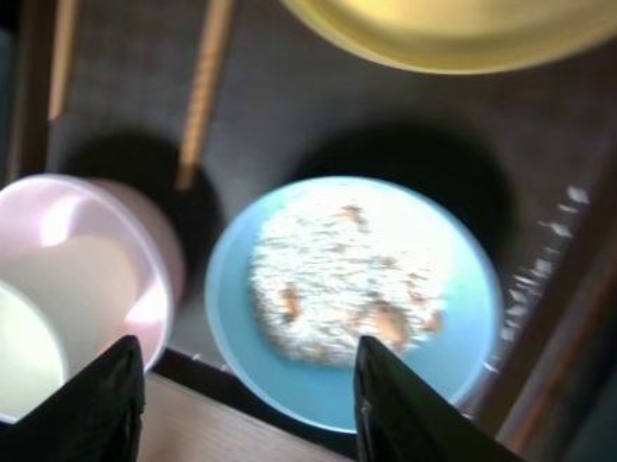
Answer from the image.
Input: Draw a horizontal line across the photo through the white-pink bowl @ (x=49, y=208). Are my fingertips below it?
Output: yes
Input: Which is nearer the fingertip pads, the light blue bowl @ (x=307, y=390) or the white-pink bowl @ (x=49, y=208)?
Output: light blue bowl
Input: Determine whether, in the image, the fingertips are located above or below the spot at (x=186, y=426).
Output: above
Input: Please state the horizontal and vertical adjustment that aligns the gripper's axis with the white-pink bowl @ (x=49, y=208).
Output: 11.3 cm to the left, 3.8 cm down
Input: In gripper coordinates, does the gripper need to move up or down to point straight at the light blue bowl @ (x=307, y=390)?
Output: down
